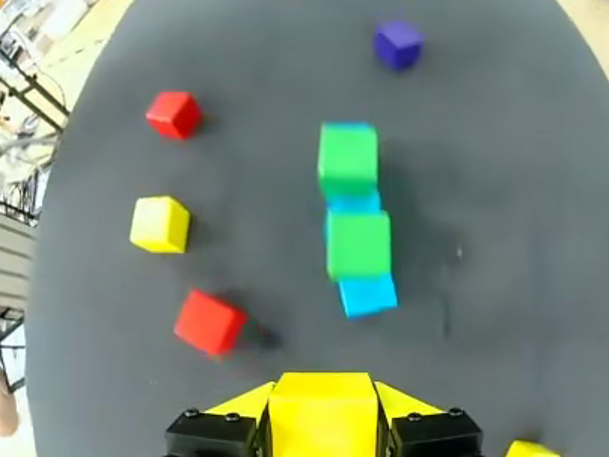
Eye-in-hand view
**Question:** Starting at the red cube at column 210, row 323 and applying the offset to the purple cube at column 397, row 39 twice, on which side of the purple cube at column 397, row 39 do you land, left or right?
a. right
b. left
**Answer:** a

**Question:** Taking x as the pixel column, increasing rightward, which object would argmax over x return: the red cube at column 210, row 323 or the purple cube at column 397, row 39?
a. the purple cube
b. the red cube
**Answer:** a

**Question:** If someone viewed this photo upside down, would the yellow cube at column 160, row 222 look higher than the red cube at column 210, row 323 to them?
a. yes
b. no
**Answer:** b

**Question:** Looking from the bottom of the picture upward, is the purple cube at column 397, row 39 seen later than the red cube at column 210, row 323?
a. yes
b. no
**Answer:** a

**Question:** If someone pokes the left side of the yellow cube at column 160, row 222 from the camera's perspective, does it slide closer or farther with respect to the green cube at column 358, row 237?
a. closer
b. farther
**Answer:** a

